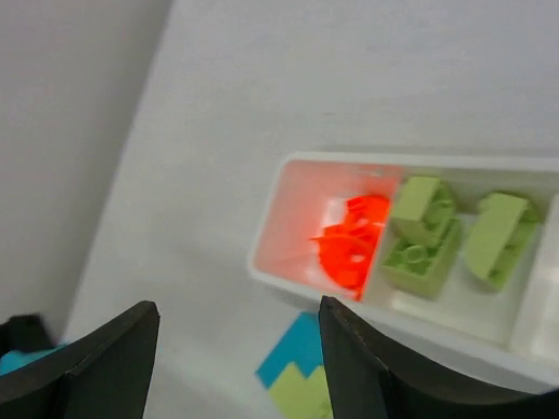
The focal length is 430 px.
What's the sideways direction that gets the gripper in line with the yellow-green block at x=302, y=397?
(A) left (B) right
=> (B)
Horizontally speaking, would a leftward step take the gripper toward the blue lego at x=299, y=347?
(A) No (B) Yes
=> (A)
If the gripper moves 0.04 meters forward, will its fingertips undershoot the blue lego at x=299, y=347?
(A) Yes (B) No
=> (A)
